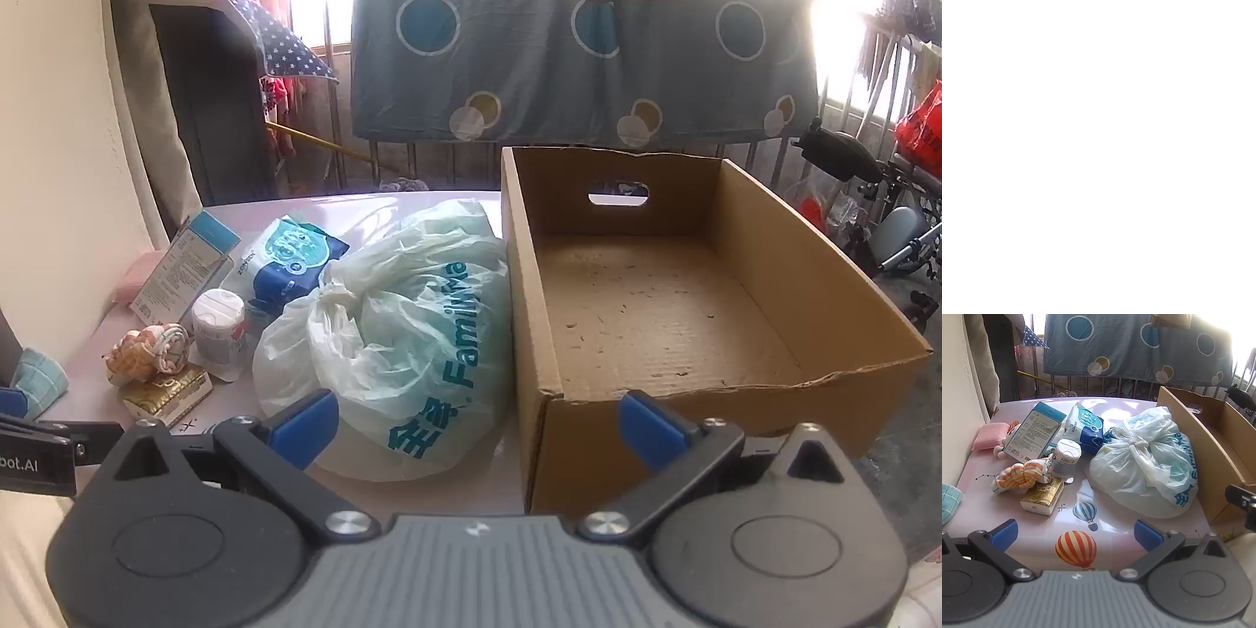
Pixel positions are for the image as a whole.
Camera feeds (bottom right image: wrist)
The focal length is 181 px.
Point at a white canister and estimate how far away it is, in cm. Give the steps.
Pixel: (1066, 460)
Opposite edges: (1059, 477), (1071, 440)
Size in pixels = sqrt((1071 - 1059)**2 + (477 - 440)**2) = 39 px
Physical size ~ 7.0 cm
Distance from the camera = focal length * physical size / size in pixels = 181 * 7.0 / 39 = 32.5 cm
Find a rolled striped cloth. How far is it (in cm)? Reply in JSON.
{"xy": [1024, 475], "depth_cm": 27.7}
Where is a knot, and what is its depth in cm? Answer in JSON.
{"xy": [1137, 444], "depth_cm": 28.8}
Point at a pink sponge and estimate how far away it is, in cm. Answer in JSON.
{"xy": [990, 436], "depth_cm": 40.6}
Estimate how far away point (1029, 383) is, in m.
1.408
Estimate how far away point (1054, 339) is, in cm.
110.6
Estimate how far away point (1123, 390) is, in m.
1.466
